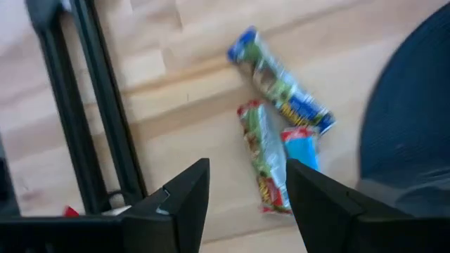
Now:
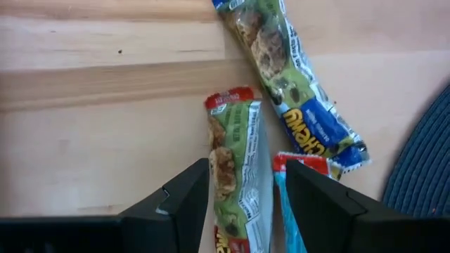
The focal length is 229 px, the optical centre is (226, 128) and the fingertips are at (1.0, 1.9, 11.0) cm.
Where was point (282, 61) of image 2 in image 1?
[272, 79]
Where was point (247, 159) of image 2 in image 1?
[264, 135]
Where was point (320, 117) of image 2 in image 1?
[301, 103]
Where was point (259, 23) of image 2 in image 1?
[254, 64]
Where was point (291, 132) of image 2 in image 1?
[286, 117]
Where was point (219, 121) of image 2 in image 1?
[244, 121]
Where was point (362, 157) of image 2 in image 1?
[331, 121]
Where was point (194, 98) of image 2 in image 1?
[230, 111]
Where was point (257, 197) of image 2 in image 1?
[276, 158]
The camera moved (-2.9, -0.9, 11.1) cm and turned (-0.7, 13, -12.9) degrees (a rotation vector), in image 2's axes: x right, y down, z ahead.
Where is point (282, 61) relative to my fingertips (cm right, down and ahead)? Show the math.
In image 1: (272, 79)
Lens distortion: small
Corrected for the turn = (272, 79) rotated by (0.7, -13, 12.9) degrees = (230, 83)
Shift in x = 230 - 282 = -52 px
Pixels from centre = 230 - 226 = 4 px
Depth = (focal length * move right - pixels from centre * move ahead) / shift = (229 * (-2.9) - 4 * 11.1) / (-52) = (-664.1 - 44.4) / (-52) = -708.5 / (-52) = 13.6 cm
Right of the camera = (x - centre x) * depth / focal length = (282 - 226) * 13.6 / 229 = 3.3 cm
Down from the camera = (y - centre y) * depth / focal length = (61 - 128) * 13.6 / 229 = -4.0 cm
From the fingertips = (right, down, depth) - fingertips = (3.3, -4.0, 13.6) - (1.0, 1.9, 11.0) = (2.3, -5.9, 2.6) cm
Between the fingers? no
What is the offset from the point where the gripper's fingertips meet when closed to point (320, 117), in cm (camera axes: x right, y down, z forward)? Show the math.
In image 1: (301, 103)
Lens distortion: small
Corrected for the turn = (301, 103) rotated by (0.7, -13, 12.9) degrees = (251, 112)
Shift in x = 251 - 320 = -69 px
Pixels from centre = 251 - 226 = 25 px
Depth = (focal length * move right - pixels from centre * move ahead) / shift = (229 * (-2.9) - 25 * 11.1) / (-69) = (-664.1 - 277.5) / (-69) = -941.6 / (-69) = 13.6 cm
Right of the camera = (x - centre x) * depth / focal length = (320 - 226) * 13.6 / 229 = 5.6 cm
Down from the camera = (y - centre y) * depth / focal length = (117 - 128) * 13.6 / 229 = -0.7 cm
From the fingertips = (right, down, depth) - fingertips = (5.6, -0.7, 13.6) - (1.0, 1.9, 11.0) = (4.6, -2.6, 2.6) cm
Between the fingers? no
